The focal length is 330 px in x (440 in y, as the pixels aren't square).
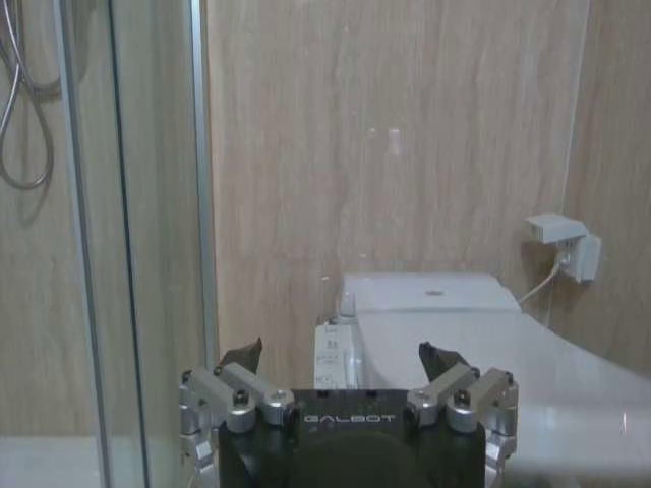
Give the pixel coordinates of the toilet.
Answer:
[529,367]

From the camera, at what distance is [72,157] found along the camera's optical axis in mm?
563

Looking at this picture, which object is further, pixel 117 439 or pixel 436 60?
pixel 436 60

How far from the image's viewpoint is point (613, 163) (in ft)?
2.775

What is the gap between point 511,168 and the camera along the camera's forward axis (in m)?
0.990

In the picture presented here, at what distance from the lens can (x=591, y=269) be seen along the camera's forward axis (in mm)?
896

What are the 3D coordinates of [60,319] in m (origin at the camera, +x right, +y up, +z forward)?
(-0.806, -0.161, 0.979)

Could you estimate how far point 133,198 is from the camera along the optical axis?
649mm

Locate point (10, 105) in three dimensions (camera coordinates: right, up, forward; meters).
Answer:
(-0.871, 0.294, 0.897)

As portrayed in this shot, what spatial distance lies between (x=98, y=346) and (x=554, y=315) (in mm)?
1225

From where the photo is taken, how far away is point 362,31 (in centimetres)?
91.0

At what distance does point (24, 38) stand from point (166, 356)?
0.760 metres

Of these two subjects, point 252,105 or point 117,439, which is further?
point 252,105

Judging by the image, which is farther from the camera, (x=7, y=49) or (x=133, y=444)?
(x=7, y=49)

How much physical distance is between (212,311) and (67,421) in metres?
0.528

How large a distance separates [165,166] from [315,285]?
47.9 cm

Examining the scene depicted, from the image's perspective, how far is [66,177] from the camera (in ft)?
3.065

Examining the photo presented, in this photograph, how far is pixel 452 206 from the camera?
1.003m
